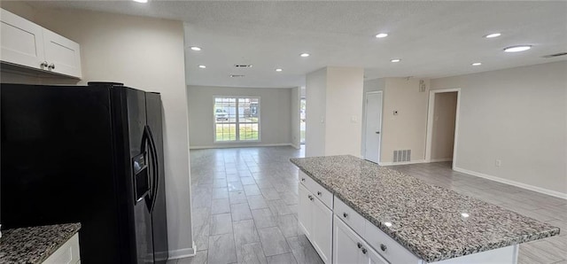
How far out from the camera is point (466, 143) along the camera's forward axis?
5699 mm

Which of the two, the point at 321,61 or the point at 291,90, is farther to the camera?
the point at 291,90

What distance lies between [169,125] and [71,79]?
870 mm

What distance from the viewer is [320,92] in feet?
16.2

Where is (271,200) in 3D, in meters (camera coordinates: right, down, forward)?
(-0.19, 1.12, 3.96)

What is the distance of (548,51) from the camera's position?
346cm

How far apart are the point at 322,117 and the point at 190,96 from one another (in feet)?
18.8

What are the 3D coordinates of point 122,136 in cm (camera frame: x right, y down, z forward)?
(-105, 3, 159)

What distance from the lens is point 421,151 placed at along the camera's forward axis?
6684mm

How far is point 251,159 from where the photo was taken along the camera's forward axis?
718 centimetres

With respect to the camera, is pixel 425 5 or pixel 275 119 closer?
pixel 425 5

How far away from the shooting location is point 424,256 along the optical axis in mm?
1050

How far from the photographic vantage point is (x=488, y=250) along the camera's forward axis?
3.71ft

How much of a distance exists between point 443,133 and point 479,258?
21.5 feet

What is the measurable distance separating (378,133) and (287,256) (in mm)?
4832

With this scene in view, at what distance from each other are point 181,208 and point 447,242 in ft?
7.37

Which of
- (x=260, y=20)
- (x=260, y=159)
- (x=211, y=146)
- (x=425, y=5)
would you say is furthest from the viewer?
(x=211, y=146)

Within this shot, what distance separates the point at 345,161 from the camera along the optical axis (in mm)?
2791

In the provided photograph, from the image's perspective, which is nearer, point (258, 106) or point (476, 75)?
point (476, 75)

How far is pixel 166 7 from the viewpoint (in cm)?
200

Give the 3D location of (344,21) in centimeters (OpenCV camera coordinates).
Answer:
(57, -104, 230)

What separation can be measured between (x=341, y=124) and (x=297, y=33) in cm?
253

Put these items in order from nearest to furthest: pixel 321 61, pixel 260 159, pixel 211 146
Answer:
pixel 321 61
pixel 260 159
pixel 211 146
